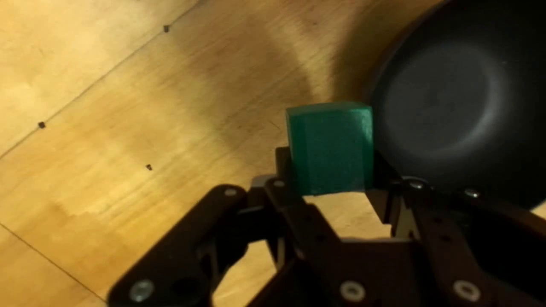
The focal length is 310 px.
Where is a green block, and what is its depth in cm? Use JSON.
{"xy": [331, 149], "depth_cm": 14.4}
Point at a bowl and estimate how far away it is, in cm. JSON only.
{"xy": [451, 98], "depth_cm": 23.4}
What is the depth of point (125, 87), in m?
0.240
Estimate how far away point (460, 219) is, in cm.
11.6
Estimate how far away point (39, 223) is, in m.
0.275
